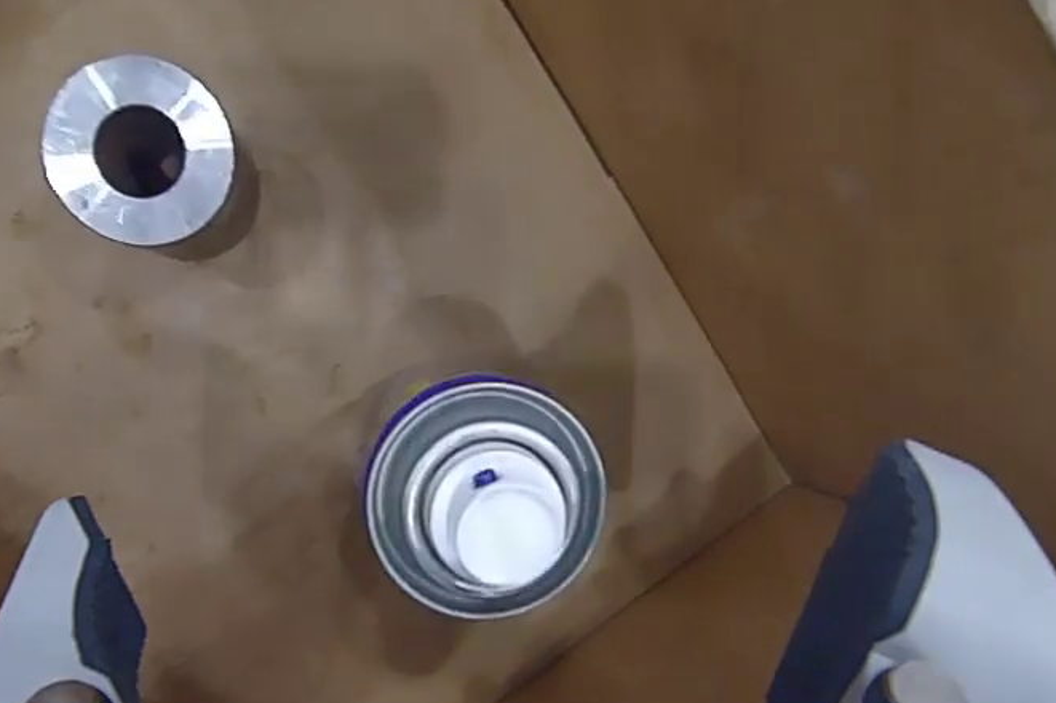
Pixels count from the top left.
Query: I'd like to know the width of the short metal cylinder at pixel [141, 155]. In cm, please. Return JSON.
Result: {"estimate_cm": 4.0}
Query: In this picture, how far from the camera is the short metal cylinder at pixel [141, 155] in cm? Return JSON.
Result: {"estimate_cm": 17.4}
